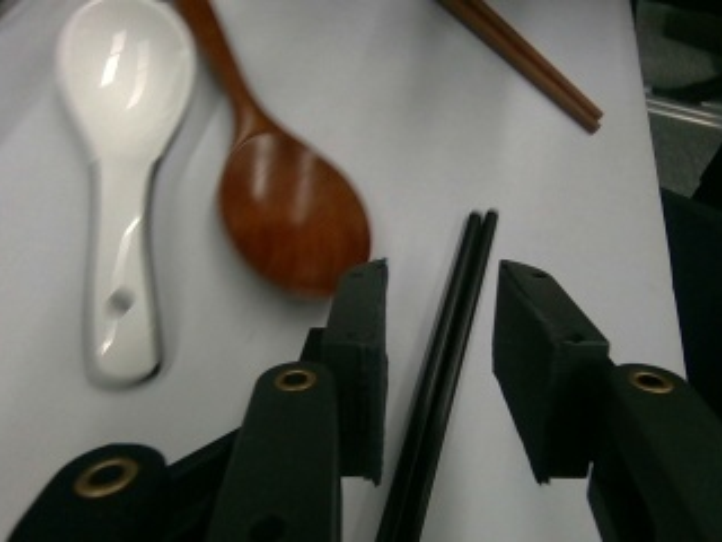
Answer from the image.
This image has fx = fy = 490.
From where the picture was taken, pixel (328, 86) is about 19 centimeters away.
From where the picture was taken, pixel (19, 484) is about 12 centimeters away.
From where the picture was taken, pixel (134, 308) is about 13 centimeters away.
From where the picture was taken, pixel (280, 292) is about 15 centimeters away.
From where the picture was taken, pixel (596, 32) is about 22 centimeters away.
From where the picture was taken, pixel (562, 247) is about 16 centimeters away.
